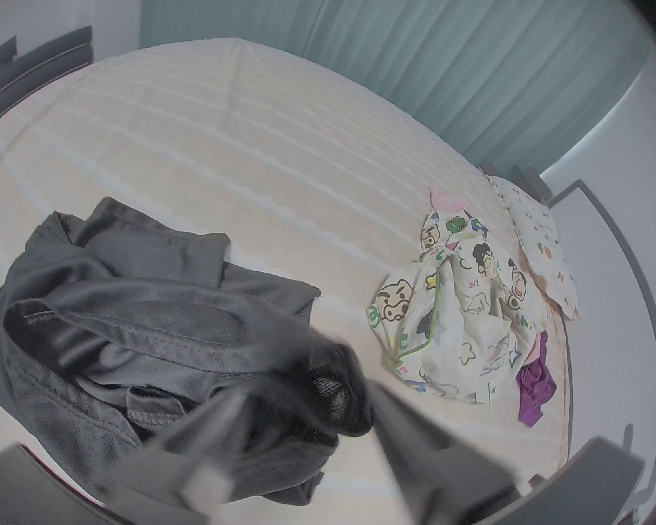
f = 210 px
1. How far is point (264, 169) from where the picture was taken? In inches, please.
10.1 inches
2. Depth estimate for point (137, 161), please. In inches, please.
7.1 inches
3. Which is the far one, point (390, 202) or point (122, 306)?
Point (390, 202)
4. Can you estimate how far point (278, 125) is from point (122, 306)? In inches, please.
14.1 inches
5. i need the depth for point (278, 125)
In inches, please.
12.9 inches
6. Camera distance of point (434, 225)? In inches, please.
12.5 inches
